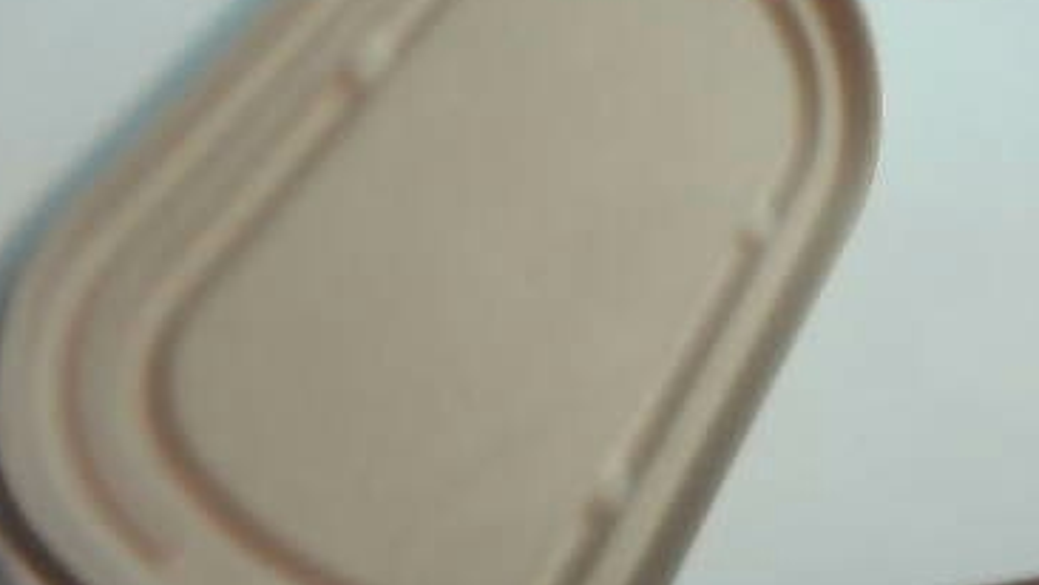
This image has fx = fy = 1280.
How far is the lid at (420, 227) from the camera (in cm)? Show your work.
True size ≈ 12.2 cm
Endpoints: (236, 46), (702, 504)
Size in the image = √((702 − 236)² + (504 − 46)²) = 653 px
Distance = focal length × true size ÷ size in the image = 1280 × 12.2 ÷ 653 = 23.9 cm
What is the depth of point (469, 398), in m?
0.237
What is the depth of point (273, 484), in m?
0.214
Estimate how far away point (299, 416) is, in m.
0.218
